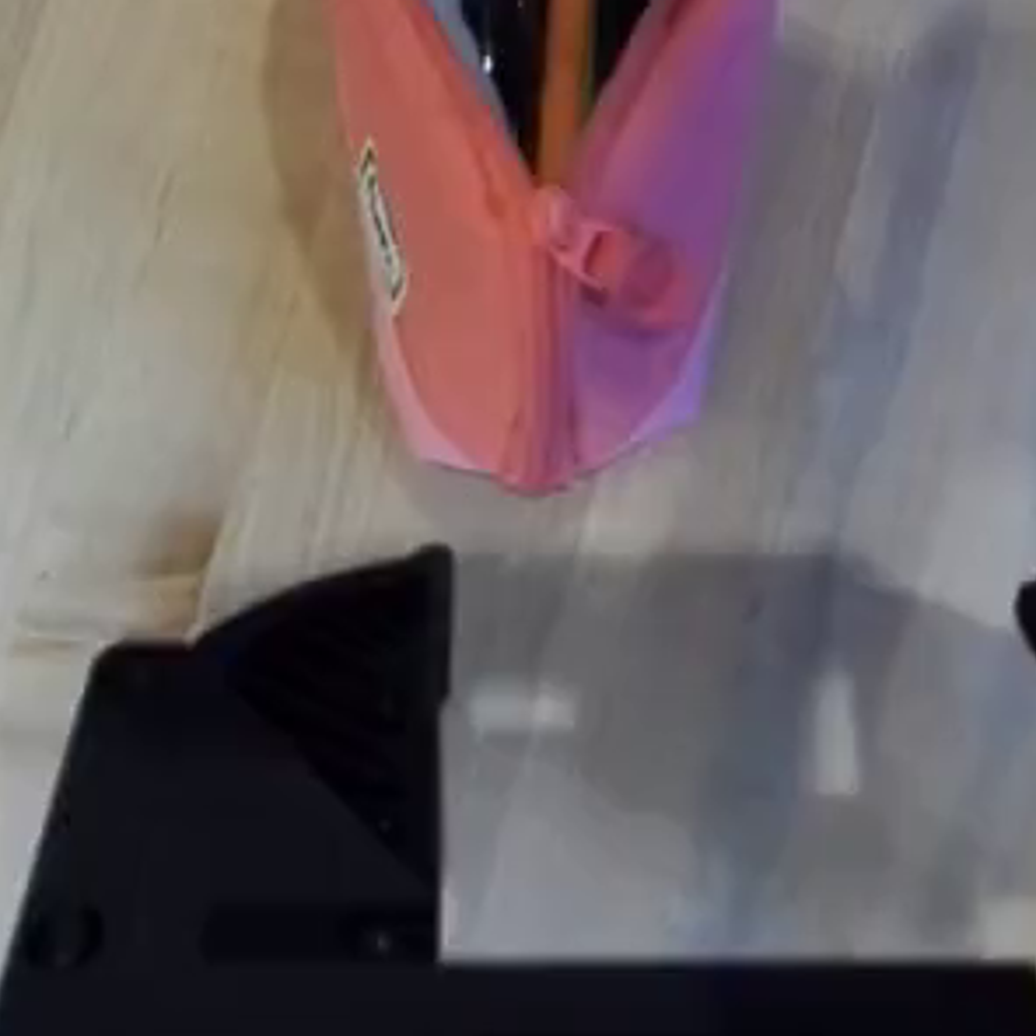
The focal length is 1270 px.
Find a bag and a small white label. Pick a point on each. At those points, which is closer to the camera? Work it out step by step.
Bag: pixel (544, 281), depth ≈ 25.2 cm
Small white label: pixel (386, 264), depth ≈ 30.1 cm
Compare the depths: 25.2 < 30.1
Closer: bag
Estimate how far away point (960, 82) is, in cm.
34.3
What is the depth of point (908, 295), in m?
0.335
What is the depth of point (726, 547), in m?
0.329
